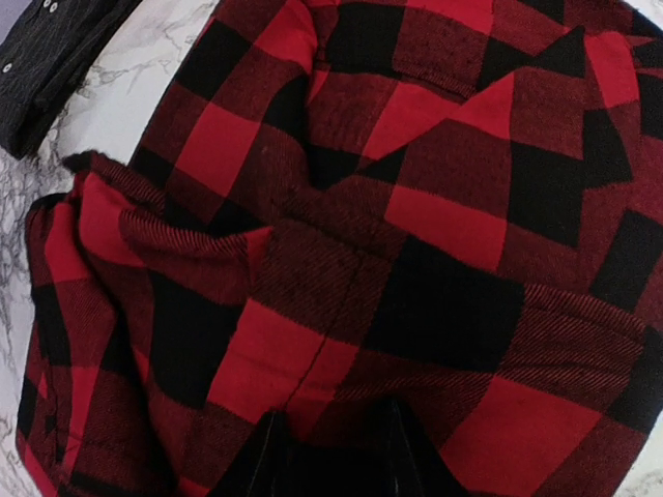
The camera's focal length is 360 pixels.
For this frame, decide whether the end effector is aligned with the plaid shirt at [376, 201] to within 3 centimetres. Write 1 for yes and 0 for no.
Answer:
0
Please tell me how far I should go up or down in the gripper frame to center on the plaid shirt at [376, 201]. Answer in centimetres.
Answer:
5.1 centimetres up
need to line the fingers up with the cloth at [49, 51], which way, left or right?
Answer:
left
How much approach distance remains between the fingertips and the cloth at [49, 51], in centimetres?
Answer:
20.3 centimetres
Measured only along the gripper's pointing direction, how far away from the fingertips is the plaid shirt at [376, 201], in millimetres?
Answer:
45 millimetres
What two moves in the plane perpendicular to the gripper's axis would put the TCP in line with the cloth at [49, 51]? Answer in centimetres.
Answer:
23.5 centimetres left; 14.5 centimetres up
